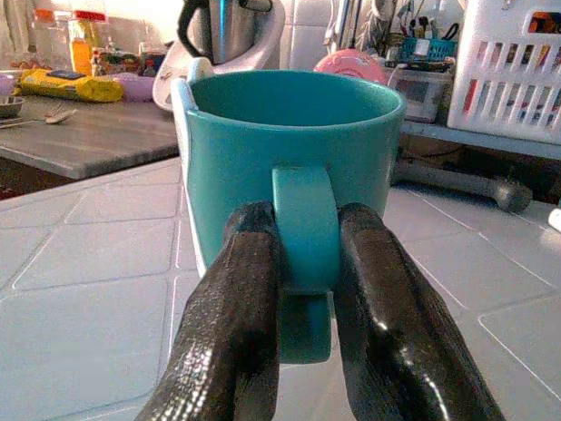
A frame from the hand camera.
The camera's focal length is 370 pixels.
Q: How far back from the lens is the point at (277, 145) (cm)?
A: 9.9 centimeters.
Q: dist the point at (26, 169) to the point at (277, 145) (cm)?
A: 60.5 centimeters.
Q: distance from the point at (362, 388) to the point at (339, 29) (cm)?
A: 60.8 centimeters.
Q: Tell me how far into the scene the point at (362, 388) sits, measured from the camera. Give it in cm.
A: 6.6 centimeters.
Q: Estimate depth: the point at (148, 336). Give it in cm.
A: 20.9 centimeters.
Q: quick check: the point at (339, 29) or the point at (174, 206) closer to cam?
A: The point at (174, 206).
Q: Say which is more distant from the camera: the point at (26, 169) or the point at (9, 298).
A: The point at (26, 169).
